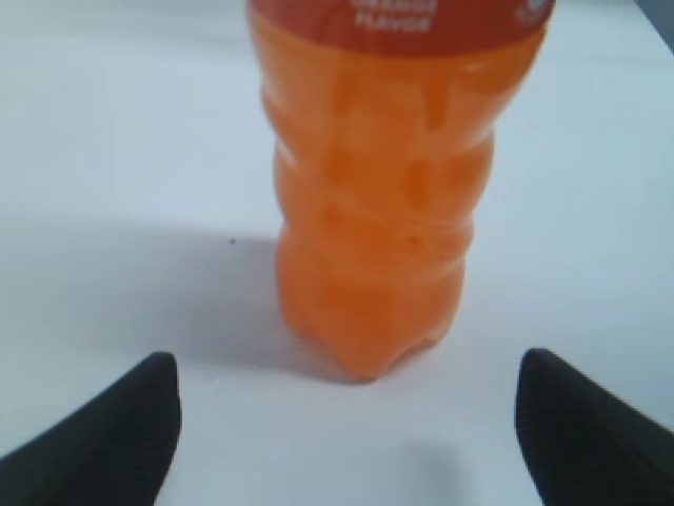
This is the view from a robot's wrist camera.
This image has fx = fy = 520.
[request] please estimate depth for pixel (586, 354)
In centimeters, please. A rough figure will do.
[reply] Looks like 17 centimeters.
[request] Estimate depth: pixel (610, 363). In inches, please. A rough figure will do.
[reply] I'd estimate 7 inches.
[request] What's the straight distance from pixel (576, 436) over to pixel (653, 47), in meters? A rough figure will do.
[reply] Looks like 0.29 meters.
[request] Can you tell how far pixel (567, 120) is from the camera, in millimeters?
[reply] Somewhere near 248 millimeters.
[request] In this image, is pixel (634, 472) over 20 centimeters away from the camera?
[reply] no
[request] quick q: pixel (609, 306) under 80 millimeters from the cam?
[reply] no
